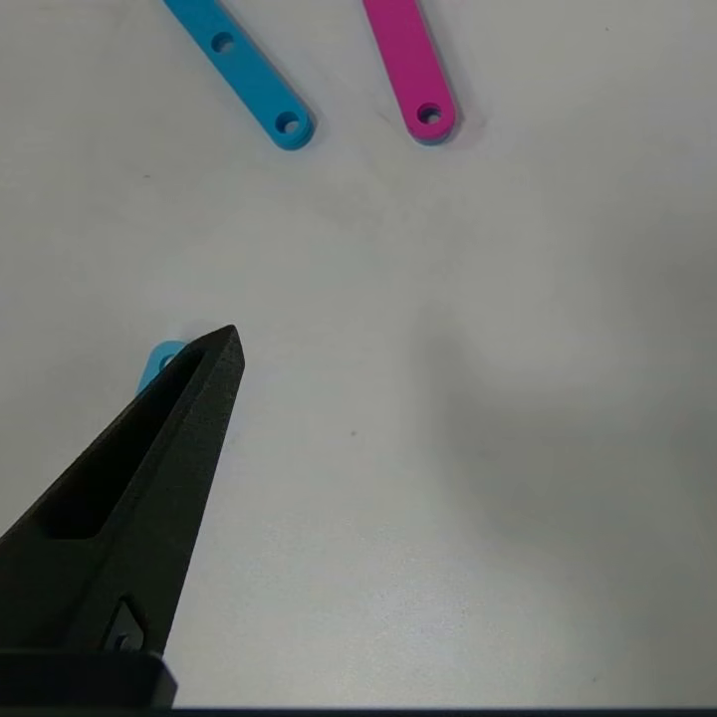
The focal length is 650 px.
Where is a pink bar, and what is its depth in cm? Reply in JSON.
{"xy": [412, 66], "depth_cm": 25.0}
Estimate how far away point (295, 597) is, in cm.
22.8
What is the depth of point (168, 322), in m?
0.256
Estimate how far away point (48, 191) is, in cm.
27.5
